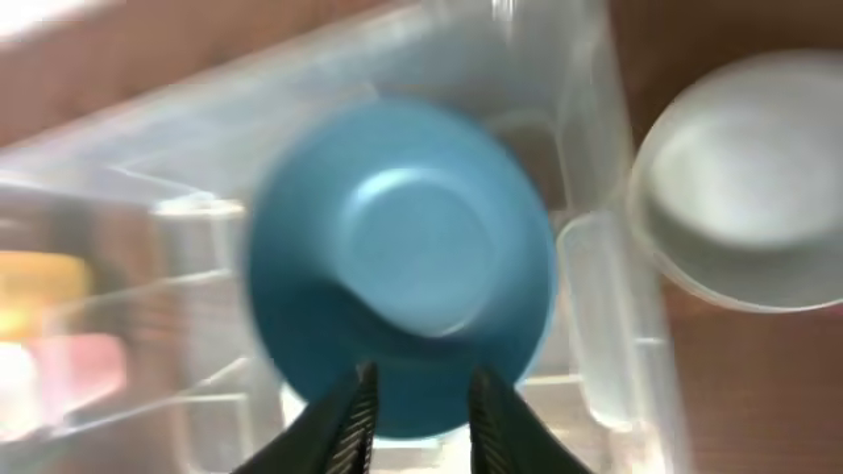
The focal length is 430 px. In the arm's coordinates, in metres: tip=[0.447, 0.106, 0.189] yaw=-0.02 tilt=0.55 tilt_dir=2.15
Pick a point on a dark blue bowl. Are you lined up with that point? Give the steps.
Dark blue bowl: at (402, 257)
Going straight down, the gripper lands at: (507, 304)
Offset right in the image: about -0.066 m
Offset up in the image: about 0.025 m
Image right, in the arm's axes = (cos(yaw), sin(yaw)) = (cos(-0.02), sin(-0.02)) = (1.000, -0.020)
Image up, in the arm's axes = (-sin(yaw), cos(yaw)) = (0.020, 1.000)
Move = offset right * image right + offset up * image up = -0.066 * (1.000, -0.020) + 0.025 * (0.020, 1.000) = (-0.066, 0.026) m
Target = tip + move = (0.447, 0.106) + (-0.066, 0.026) = (0.381, 0.132) m
Distance to move = sqrt((-0.066)^2 + 0.026^2) = 0.071 m
Lined up (within 0.02 m)? 0.071 >= 0.02, so no
